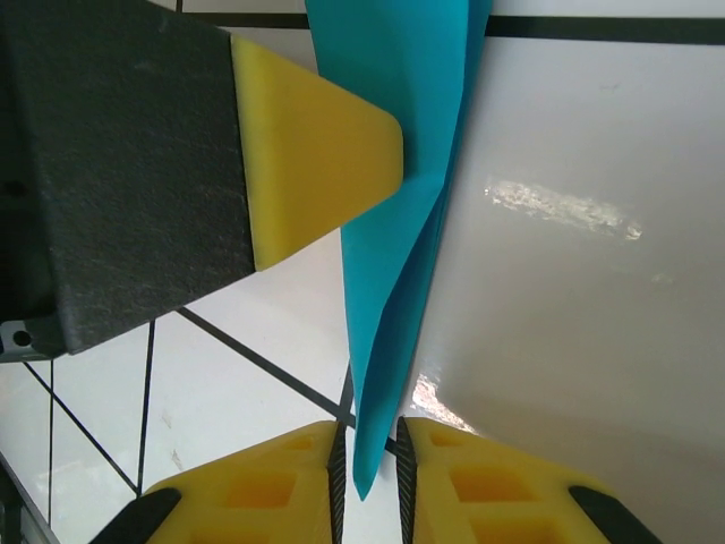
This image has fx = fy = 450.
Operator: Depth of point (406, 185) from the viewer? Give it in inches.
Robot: Maybe 4 inches.
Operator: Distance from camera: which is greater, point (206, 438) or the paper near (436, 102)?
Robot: That would be point (206, 438).
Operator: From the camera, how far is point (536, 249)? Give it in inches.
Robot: It's 4 inches away.
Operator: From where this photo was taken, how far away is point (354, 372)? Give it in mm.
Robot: About 119 millimeters.
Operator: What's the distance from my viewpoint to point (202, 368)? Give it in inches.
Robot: About 6 inches.
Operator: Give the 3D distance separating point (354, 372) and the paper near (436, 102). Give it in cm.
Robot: I get 7 centimeters.
